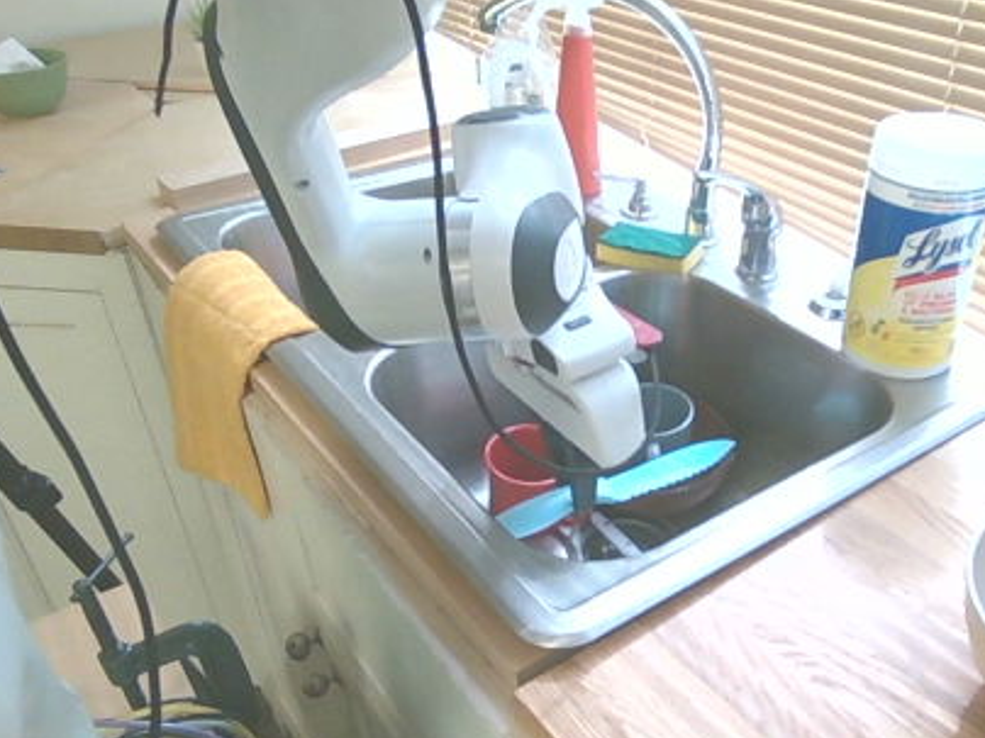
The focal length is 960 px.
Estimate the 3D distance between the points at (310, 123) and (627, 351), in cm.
26.4
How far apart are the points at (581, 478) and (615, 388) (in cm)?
14.1
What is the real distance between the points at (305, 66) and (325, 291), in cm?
18.2
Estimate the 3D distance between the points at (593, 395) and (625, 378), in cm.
2.8
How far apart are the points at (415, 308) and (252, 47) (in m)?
0.190
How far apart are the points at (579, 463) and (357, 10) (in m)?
0.440
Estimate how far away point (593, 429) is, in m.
0.703
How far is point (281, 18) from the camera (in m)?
0.429
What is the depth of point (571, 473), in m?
0.813
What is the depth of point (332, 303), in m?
0.620
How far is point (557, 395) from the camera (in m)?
0.749
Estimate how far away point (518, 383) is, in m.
0.813
